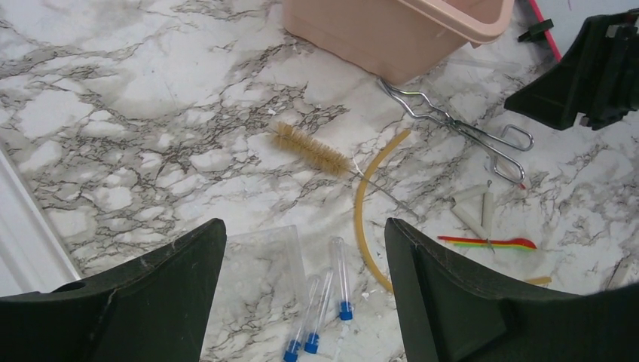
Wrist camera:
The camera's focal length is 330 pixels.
the surface at (518, 24) range from camera (cm) = 50
the surface at (30, 247) to the surface at (325, 334) dist (cm) = 27
the surface at (133, 213) depth from viewpoint (cm) = 30
farther target (the surface at (30, 247), the surface at (507, 195)) = surface at (507, 195)
the surface at (325, 334) depth (cm) = 33
the surface at (227, 285) observed depth (cm) = 31
the surface at (408, 38) observed depth (cm) = 31
